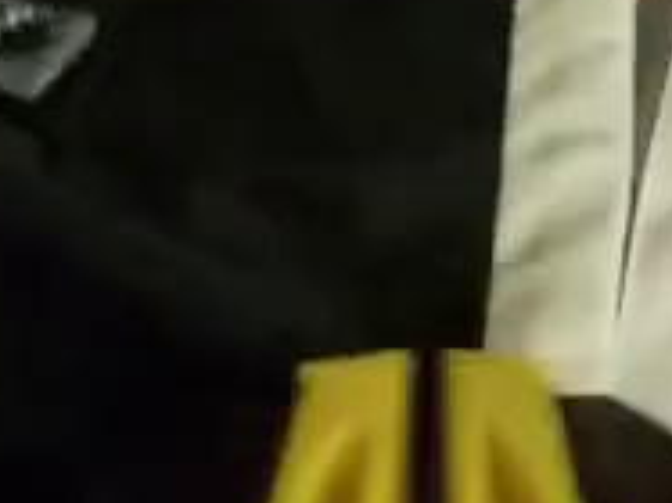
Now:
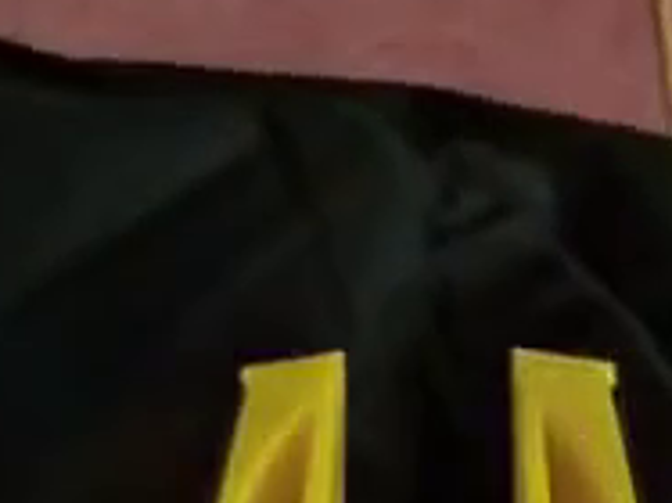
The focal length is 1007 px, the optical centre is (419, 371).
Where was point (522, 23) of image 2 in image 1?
out of view
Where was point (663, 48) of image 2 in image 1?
out of view
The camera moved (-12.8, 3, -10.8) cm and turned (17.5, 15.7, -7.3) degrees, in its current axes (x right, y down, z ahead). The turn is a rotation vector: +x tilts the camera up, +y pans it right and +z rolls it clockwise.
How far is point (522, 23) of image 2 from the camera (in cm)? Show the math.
In image 1: out of view, so can't triangulate
Depth by eye ≈ 44.3 cm
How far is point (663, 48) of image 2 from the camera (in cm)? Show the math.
In image 1: out of view, so can't triangulate
Depth by eye ≈ 45.6 cm
